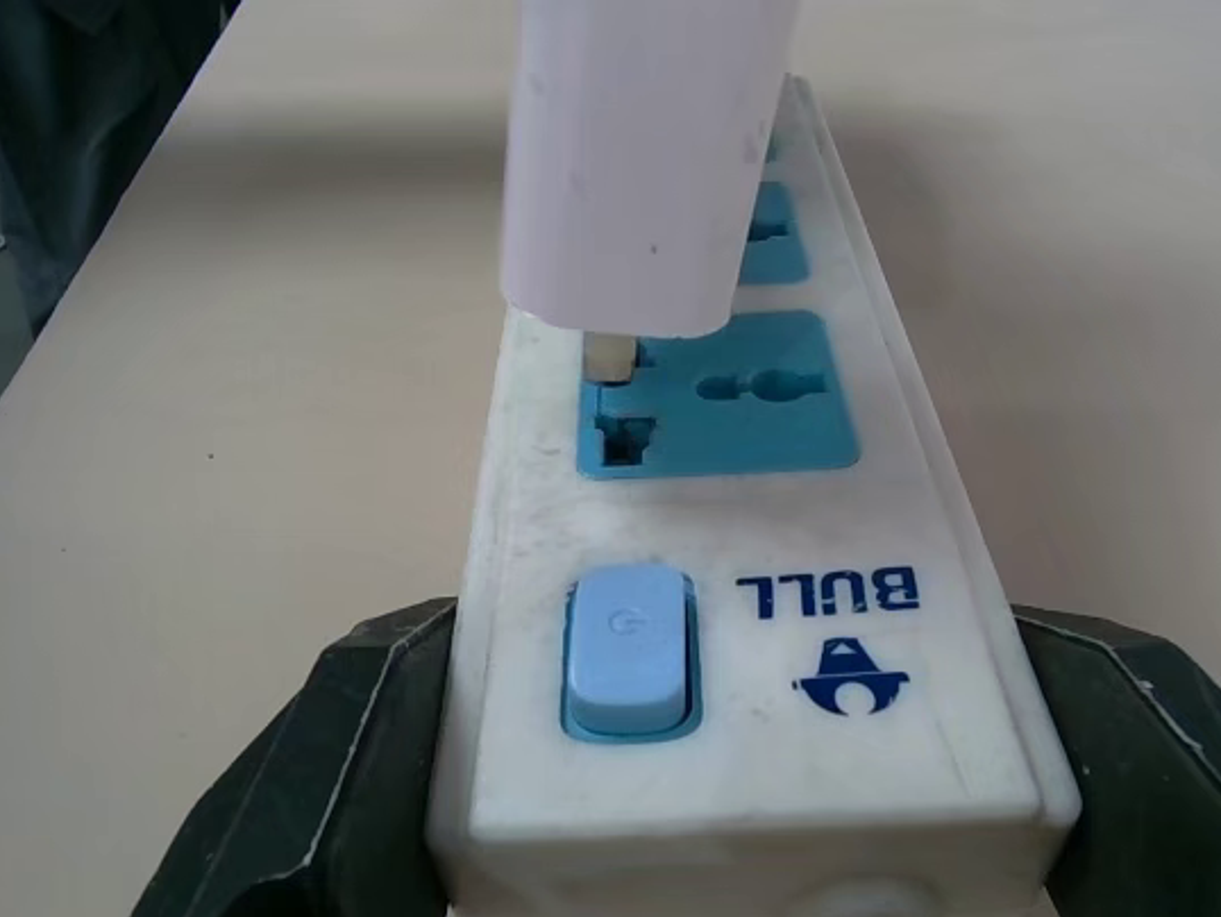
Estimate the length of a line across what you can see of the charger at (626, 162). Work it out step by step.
Physical span ≈ 2.3 cm
Edge pixels: (506, 155), (762, 171)
Span in pixels = √((762 − 506)² + (171 − 155)²) = 256 px
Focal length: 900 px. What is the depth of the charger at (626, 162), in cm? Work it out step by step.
Depth = focal length × physical span ÷ span in pixels = 900 × 2.3 ÷ 256 = 8.1 cm
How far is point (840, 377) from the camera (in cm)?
10.8
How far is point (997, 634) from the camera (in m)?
0.08
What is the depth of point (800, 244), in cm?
13.2
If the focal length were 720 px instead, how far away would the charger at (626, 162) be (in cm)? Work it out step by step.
Depth = focal length × physical span ÷ span in pixels = 720 × 2.3 ÷ 256 = 6.5 cm
